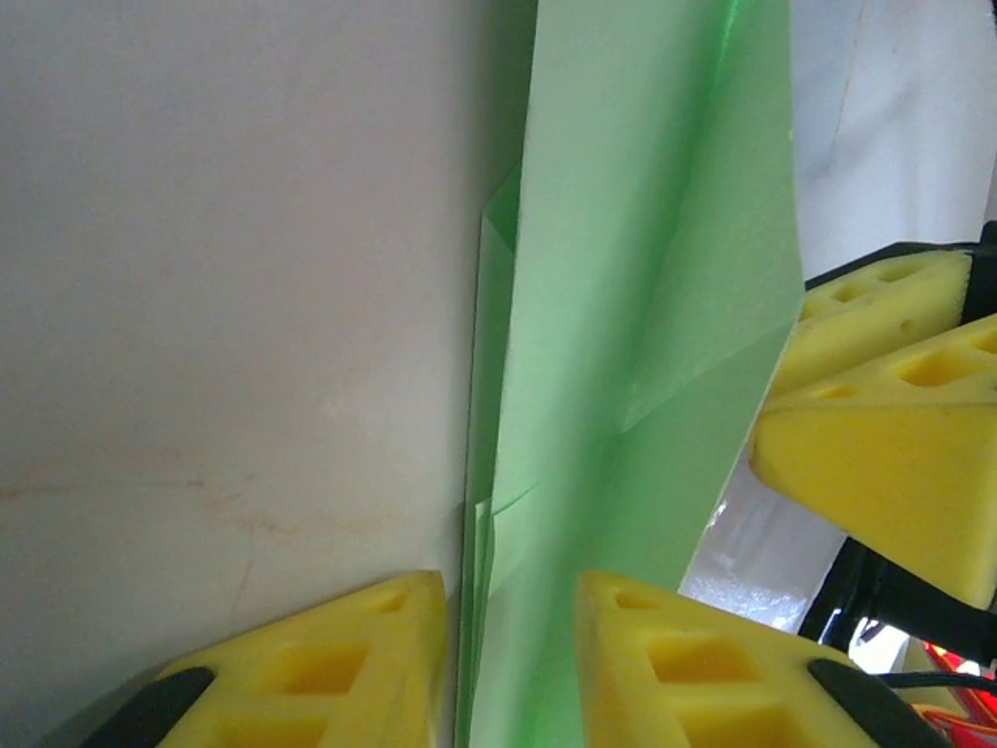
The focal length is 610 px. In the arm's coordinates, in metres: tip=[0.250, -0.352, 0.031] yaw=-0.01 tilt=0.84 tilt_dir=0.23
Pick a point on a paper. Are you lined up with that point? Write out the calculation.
Paper: at (623, 312)
Going straight down, the gripper lands at: (458, 572)
Error right in the image ≈ 0.035 m
Error up in the image ≈ 0.039 m
Image right, in the arm's axes = (cos(yaw), sin(yaw)) = (cos(-0.01), sin(-0.01)) = (1.000, -0.010)
Image up, in the arm's axes = (-sin(yaw), cos(yaw)) = (0.010, 1.000)
Move = error right * image right + error up * image up = 0.035 * (1.000, -0.010) + 0.039 * (0.010, 1.000) = (0.035, 0.039) m
Target = tip + move = (0.250, -0.352) + (0.035, 0.039) = (0.285, -0.313) m
Distance to move = sqrt(0.035^2 + 0.039^2) = 0.052 m
Lined up (within 0.02 m)? 0.052 >= 0.02, so no
